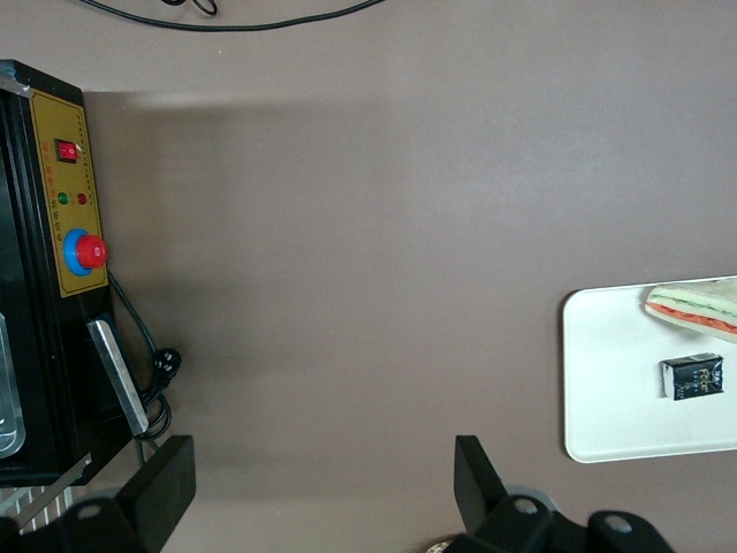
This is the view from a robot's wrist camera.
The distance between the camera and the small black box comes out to 0.585m.
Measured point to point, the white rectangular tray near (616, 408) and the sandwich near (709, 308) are 0.186m apart.
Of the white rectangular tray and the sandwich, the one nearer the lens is the sandwich.
